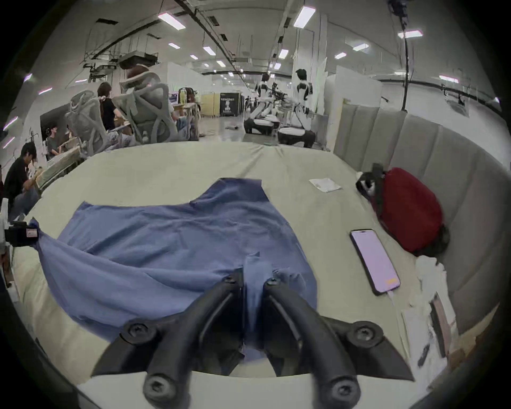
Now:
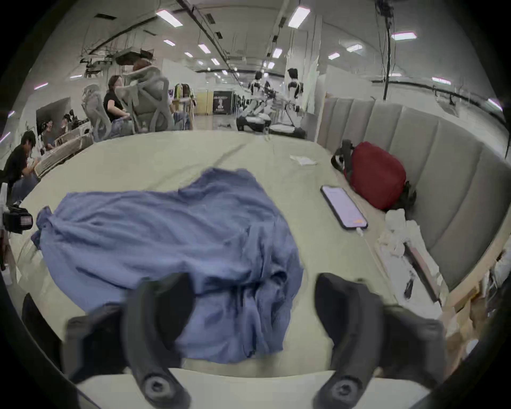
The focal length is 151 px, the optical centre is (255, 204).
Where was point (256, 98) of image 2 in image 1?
[264, 100]
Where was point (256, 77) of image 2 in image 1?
[263, 79]
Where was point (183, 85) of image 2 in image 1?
[187, 89]
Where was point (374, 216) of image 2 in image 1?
[405, 265]
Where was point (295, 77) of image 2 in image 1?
[304, 78]
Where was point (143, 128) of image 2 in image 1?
[144, 137]
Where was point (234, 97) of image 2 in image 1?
[241, 99]
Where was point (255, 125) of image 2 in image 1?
[263, 127]
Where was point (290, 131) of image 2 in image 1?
[300, 134]
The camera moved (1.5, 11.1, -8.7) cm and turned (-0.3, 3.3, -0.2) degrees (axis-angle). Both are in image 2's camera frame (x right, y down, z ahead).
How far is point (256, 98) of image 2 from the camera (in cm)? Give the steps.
Same point in image 1: (264, 100)
Lens distortion: too large to triangulate
Estimated depth ≈ 299.5 cm
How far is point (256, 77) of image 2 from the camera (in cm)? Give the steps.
Same point in image 1: (263, 79)
Lens distortion: too large to triangulate
Estimated depth ≈ 277.3 cm
